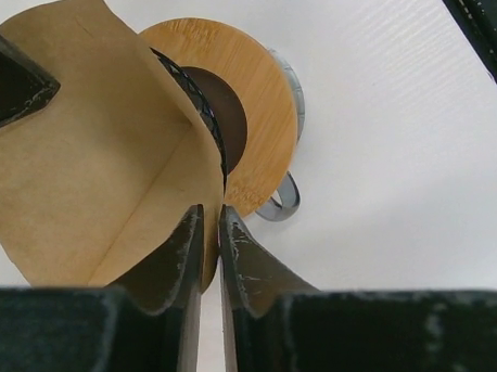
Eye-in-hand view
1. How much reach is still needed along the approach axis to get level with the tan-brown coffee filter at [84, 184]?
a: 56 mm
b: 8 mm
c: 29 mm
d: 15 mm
c: 29 mm
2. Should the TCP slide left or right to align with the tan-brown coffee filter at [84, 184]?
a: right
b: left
b: left
